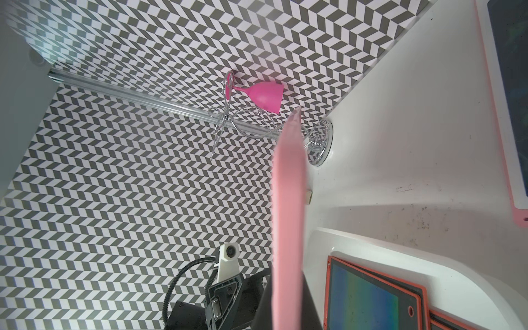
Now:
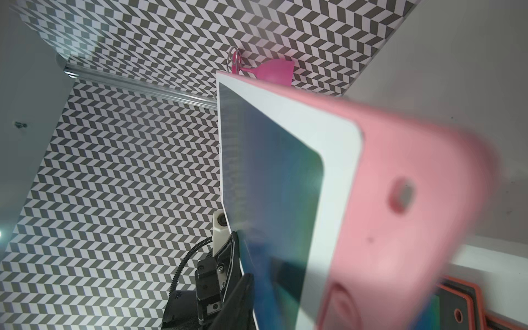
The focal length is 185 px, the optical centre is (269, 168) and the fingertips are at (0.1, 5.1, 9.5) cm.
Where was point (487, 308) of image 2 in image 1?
[431, 305]
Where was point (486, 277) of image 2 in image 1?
[431, 280]
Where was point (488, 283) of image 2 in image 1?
[432, 285]
